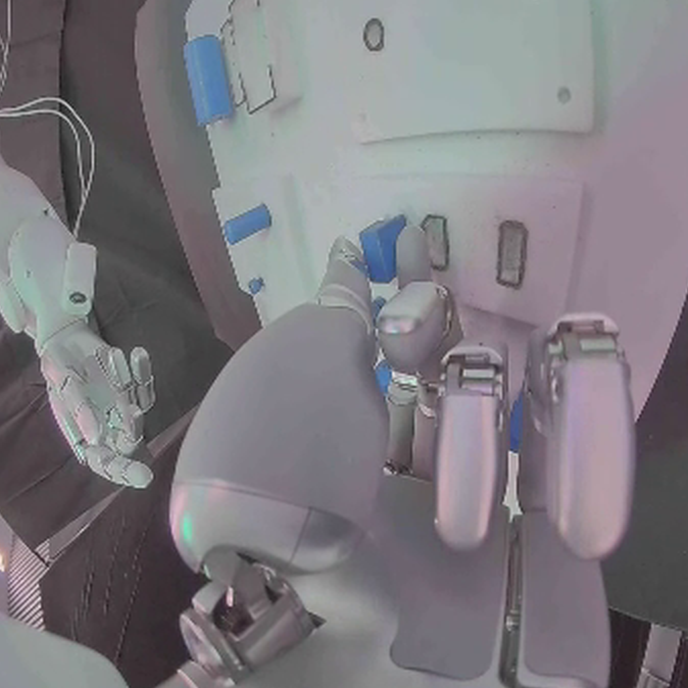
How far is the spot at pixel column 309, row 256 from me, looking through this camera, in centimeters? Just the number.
21.8
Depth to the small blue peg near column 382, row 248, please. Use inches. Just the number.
4.6
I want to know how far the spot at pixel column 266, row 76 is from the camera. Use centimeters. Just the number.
13.3
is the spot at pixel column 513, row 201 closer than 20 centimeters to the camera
yes
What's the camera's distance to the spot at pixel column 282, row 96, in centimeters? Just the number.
13.9
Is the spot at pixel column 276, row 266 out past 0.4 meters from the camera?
no
